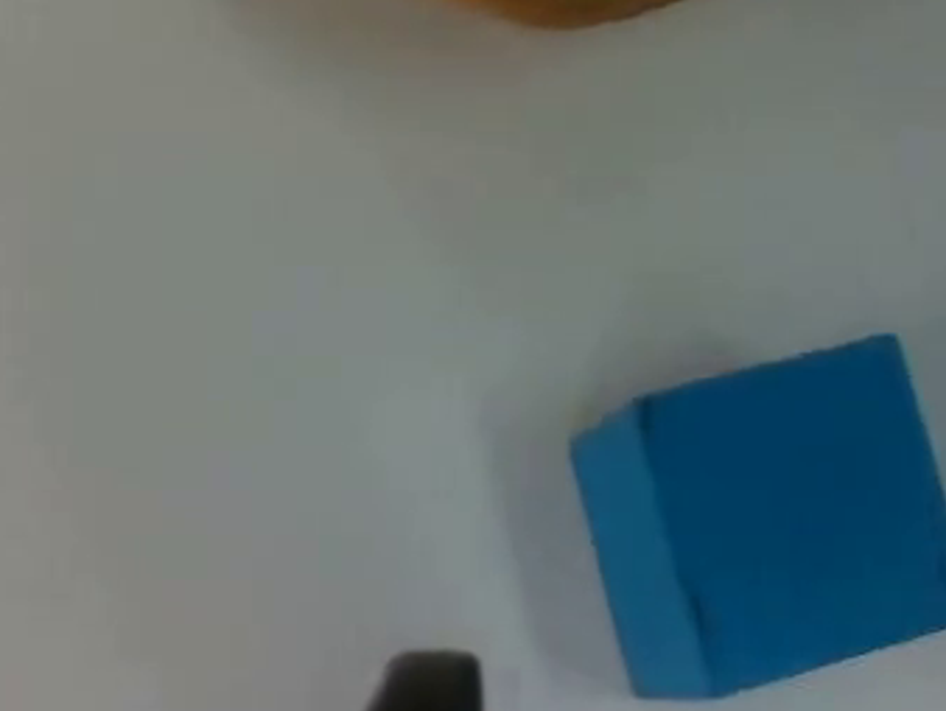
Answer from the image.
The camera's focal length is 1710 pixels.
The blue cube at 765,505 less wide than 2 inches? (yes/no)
No

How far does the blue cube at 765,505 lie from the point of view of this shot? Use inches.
11.1 inches

